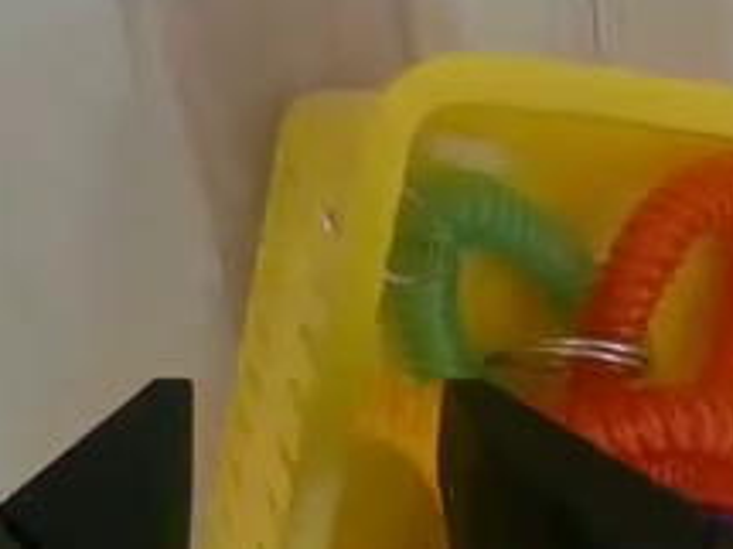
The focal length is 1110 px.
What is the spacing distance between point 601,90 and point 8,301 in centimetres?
8.4

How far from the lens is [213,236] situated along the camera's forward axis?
15.7 centimetres

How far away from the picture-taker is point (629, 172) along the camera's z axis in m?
0.154

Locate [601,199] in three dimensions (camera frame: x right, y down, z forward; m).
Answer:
(0.031, -0.010, 0.154)

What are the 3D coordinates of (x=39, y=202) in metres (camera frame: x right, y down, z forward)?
(-0.044, -0.010, 0.145)

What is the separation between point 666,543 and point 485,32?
105 mm

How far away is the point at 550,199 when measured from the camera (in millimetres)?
151

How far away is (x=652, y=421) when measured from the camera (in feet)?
0.477

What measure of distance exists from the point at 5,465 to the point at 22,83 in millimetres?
55

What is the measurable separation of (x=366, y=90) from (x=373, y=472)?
5.4 centimetres

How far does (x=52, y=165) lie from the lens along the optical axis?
0.474ft

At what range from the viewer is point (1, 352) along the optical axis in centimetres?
15.0

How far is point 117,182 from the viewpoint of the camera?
0.149 m

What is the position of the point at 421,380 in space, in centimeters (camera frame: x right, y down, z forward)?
(0.7, 1.4, 14.8)

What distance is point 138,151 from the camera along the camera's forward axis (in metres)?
0.149

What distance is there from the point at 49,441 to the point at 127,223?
0.034 meters

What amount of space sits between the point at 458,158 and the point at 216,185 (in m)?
0.035

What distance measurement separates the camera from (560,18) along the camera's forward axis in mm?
169
